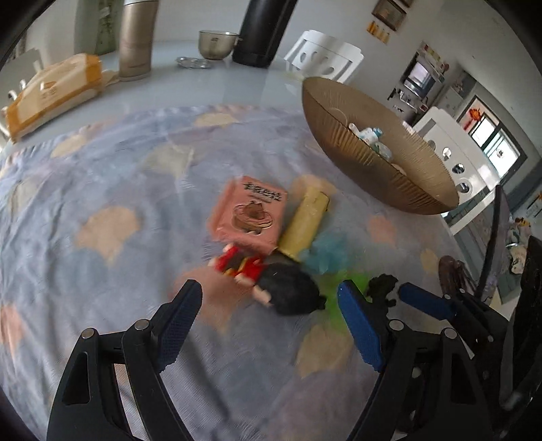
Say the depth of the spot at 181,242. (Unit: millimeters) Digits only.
137
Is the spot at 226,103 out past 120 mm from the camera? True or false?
True.
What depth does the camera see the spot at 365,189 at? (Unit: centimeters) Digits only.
20.7
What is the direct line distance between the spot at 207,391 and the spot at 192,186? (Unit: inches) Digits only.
6.0
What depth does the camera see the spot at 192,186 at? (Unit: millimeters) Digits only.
164
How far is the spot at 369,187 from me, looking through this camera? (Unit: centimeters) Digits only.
19.1
